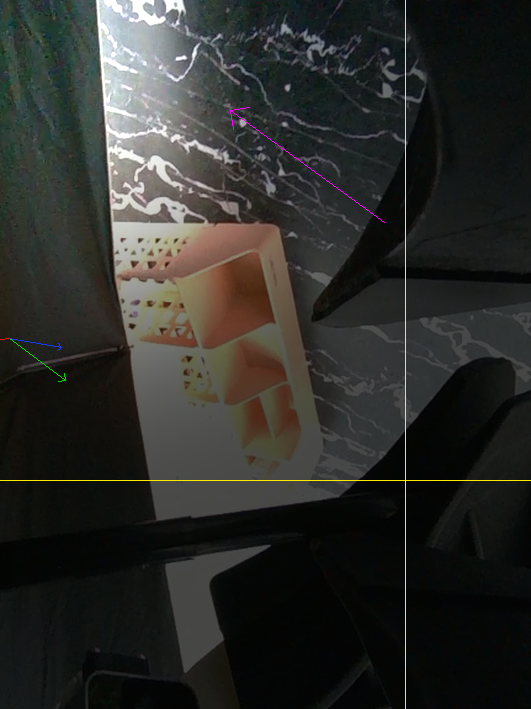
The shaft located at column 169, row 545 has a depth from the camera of 0.124 metres.
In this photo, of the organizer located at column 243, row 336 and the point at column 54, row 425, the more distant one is the organizer located at column 243, row 336.
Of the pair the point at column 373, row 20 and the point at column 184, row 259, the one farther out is the point at column 184, row 259.
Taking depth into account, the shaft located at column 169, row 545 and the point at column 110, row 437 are 0.294 metres apart.
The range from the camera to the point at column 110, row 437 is 0.401 metres.
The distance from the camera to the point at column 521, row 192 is 0.064 metres.
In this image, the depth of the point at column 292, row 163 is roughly 0.452 metres.
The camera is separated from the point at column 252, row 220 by 0.506 metres.
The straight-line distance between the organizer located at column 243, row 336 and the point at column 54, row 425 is 0.202 metres.
